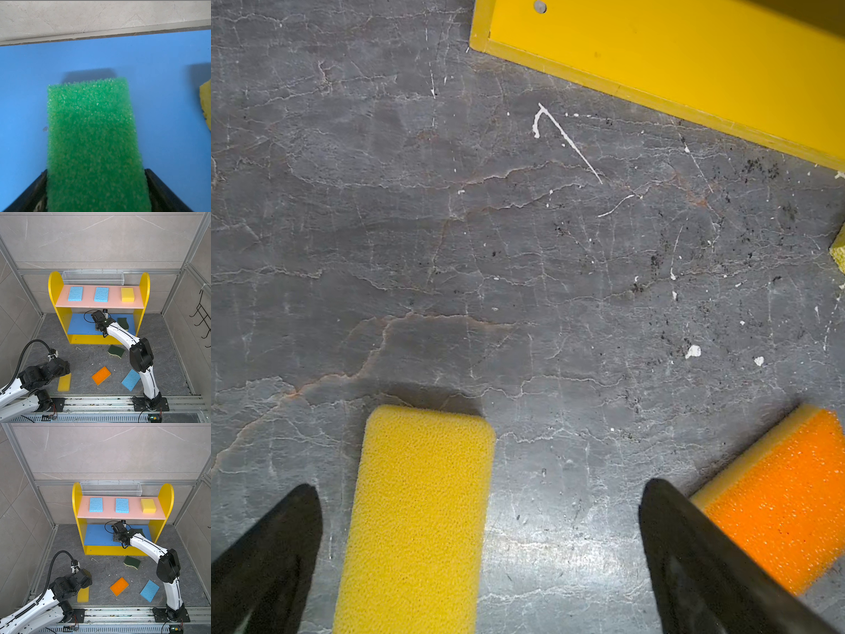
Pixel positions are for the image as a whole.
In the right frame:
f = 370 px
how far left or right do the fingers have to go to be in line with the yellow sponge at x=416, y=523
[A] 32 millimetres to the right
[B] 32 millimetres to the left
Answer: [B] 32 millimetres to the left
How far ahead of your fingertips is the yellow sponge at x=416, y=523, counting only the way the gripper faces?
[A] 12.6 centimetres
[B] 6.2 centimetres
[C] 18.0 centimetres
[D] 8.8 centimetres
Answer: [B] 6.2 centimetres
